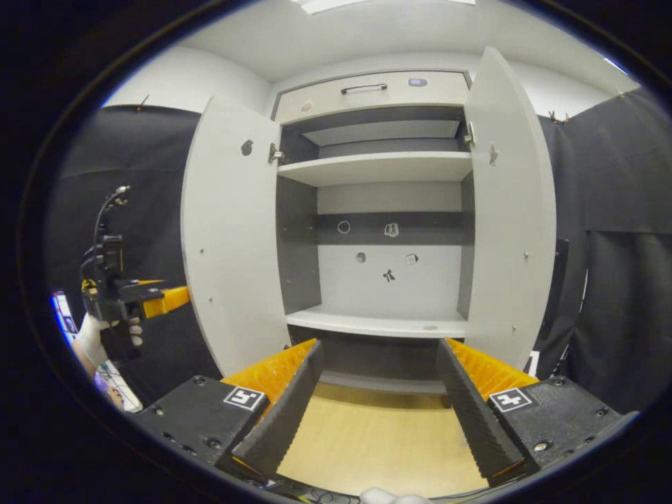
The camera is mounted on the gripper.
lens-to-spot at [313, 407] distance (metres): 0.631
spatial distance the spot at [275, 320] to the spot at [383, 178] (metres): 0.551
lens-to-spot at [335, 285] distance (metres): 0.874
